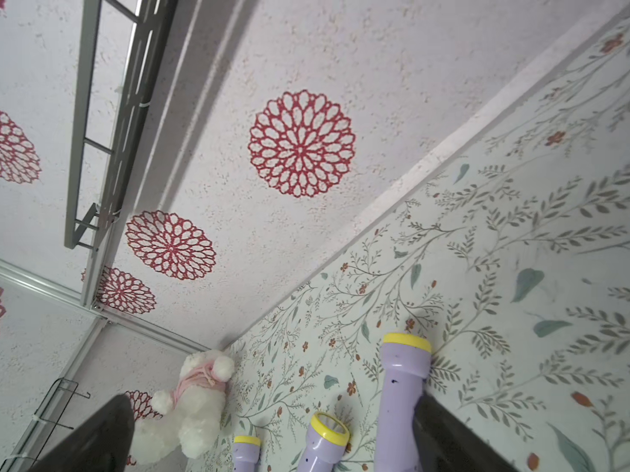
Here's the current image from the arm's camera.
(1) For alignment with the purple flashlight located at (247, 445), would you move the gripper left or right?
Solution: Confirmed: left.
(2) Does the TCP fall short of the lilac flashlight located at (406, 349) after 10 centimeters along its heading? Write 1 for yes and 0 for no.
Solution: 1
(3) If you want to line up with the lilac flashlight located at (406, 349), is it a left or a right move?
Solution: Going by the photo, right.
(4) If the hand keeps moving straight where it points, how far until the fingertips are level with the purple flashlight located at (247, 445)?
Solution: About 22.3 centimeters.
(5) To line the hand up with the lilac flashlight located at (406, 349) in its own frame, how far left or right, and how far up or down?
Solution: The gripper should go 12.6 centimeters to the right and 11.3 centimeters down.
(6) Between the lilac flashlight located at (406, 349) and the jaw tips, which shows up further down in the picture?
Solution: The jaw tips are further down in the picture.
